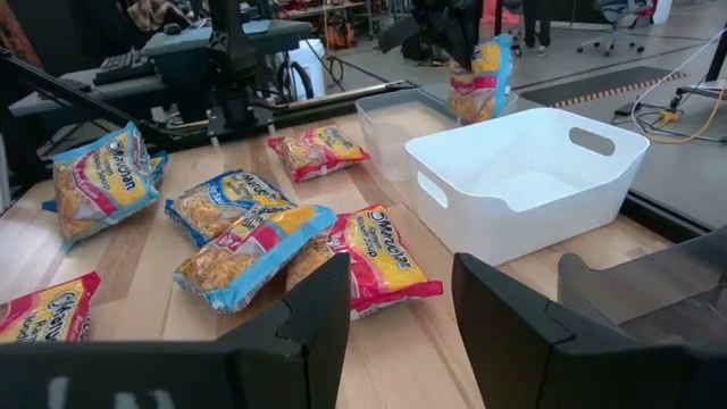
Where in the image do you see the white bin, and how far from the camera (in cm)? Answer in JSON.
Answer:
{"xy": [517, 170], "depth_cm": 46.0}

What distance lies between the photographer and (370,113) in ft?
2.275

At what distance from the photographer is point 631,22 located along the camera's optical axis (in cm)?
448.5

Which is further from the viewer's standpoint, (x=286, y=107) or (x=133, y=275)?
(x=286, y=107)

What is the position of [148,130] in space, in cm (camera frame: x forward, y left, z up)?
(65.0, 39.2, 13.5)

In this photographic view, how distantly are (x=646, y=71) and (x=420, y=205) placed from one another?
3993 mm

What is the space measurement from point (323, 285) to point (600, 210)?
0.358 metres

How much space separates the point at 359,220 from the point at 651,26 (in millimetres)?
5789

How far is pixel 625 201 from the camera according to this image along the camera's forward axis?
374 mm

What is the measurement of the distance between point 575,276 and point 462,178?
9.20 inches

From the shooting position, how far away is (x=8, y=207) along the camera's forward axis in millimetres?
549

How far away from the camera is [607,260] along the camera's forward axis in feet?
1.033

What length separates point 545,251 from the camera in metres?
0.336

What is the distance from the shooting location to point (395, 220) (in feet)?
1.307

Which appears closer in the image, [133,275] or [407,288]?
[407,288]

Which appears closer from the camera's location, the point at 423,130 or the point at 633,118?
the point at 423,130

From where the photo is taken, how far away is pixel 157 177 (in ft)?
1.772

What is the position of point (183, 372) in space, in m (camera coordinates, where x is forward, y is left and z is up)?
(0.035, 0.018, -0.016)
